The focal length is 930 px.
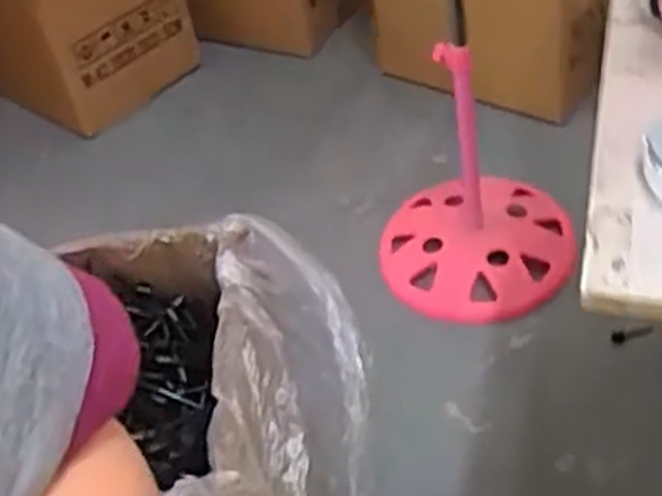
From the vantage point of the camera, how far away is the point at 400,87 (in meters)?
1.78

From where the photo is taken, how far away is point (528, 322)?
4.334 feet

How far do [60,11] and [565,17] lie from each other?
0.93 metres

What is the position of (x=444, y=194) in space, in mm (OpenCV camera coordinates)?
(184, -87, 1484)

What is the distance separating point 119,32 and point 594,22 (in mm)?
916

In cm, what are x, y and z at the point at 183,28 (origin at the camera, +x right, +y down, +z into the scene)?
(-29.4, -44.4, 186.9)

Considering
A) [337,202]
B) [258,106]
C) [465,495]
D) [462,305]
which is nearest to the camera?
[465,495]

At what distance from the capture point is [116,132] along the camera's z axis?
70.53 inches

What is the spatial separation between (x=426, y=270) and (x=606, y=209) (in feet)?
3.08

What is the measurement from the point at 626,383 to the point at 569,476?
14.9 centimetres

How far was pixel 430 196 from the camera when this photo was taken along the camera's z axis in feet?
4.90

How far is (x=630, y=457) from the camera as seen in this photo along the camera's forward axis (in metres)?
1.14

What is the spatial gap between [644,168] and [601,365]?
0.81m

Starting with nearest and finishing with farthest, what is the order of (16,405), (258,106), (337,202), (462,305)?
(16,405) → (462,305) → (337,202) → (258,106)

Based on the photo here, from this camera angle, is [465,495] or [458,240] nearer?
[465,495]

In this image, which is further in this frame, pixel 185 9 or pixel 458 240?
pixel 185 9

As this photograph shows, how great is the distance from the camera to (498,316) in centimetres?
135.0

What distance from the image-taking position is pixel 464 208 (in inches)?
57.40

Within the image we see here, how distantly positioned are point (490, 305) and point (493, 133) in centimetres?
48.0

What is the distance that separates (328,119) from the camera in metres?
1.75

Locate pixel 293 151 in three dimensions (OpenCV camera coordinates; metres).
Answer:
(-0.068, -0.182, 1.745)

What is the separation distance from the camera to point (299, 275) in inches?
36.46

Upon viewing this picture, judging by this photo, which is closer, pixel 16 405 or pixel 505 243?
pixel 16 405
